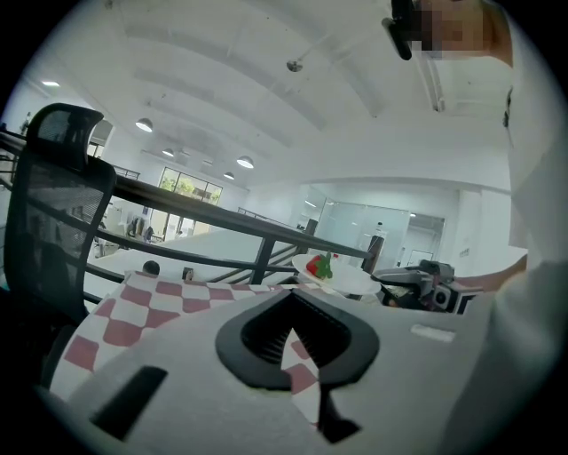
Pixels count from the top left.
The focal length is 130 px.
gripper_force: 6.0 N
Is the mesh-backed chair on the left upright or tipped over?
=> The chair is upright.
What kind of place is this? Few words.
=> Bright indoor space with railings
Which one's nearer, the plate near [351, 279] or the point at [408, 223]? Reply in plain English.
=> Between the plate near [351, 279] and the point at [408, 223], the one closer to the camera is the plate near [351, 279].
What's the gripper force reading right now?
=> The gripper force reads 6.0 N.
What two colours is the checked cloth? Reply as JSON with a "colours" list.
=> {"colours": ["red", "white"]}
